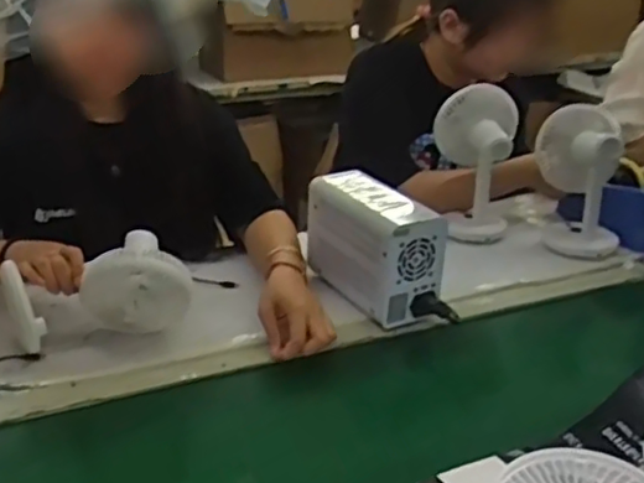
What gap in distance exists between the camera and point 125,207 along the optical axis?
115.1cm

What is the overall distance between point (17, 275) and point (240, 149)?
438mm

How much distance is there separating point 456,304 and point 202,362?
1.294ft

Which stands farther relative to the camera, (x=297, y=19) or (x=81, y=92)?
(x=297, y=19)

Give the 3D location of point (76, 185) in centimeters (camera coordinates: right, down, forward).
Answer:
(-37.5, -8.6, 114.1)

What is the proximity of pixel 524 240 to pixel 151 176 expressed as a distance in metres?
0.606

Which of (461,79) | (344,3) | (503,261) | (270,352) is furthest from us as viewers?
(344,3)

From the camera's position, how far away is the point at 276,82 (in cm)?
275.2

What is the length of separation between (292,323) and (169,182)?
0.369m

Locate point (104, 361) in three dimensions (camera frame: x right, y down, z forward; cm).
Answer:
(-26.1, 14.4, 90.2)

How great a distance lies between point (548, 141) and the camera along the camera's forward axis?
121.4cm

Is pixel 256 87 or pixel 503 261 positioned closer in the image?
pixel 503 261

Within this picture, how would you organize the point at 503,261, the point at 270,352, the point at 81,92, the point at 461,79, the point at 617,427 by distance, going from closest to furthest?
the point at 617,427, the point at 270,352, the point at 81,92, the point at 503,261, the point at 461,79

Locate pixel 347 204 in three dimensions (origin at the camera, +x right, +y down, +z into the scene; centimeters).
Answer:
(3.4, -4.9, 102.0)

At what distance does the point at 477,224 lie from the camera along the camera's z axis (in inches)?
51.13

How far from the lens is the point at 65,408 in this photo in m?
0.838

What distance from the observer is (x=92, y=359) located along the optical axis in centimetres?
90.2

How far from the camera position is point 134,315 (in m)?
0.911

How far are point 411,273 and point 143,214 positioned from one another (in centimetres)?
44.2

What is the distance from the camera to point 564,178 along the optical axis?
122.3cm

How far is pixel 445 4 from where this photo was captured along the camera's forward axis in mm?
1372

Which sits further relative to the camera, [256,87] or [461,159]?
[256,87]

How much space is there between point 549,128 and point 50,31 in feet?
2.502
